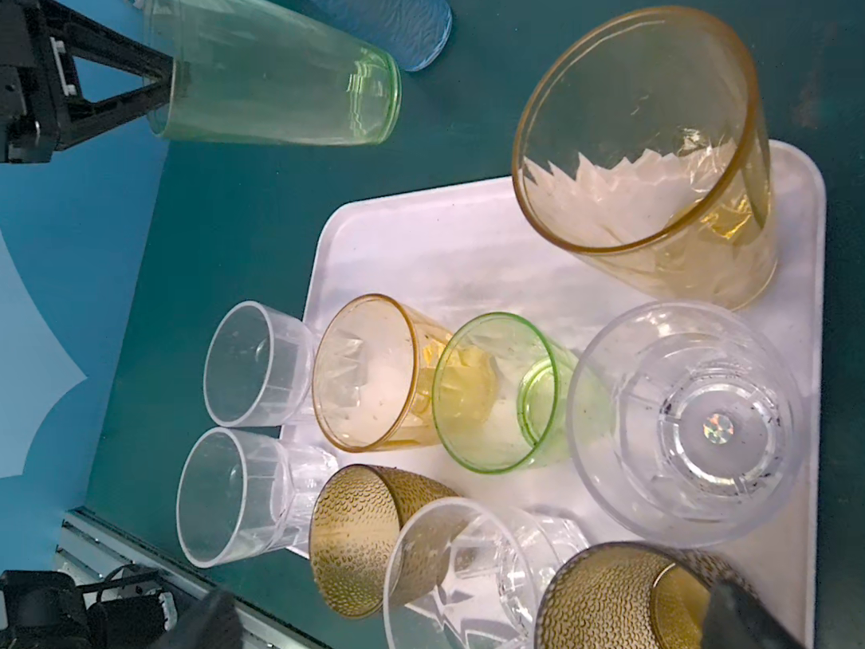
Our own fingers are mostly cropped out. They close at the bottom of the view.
- What's the left-right separation from the fingertips to the tray at pixel <446, 248> (cm)?
- Left by 0.5 centimeters
- What's the remaining forward stroke to the tray at pixel <446, 248>?
1. 61.7 centimeters
2. 32.1 centimeters
- 2.
